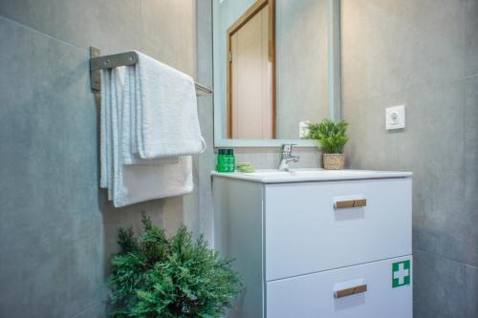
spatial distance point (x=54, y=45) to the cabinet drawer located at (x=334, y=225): 1.07 meters
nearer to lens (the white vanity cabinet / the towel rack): The towel rack
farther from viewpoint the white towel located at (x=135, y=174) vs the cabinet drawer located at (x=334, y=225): The cabinet drawer
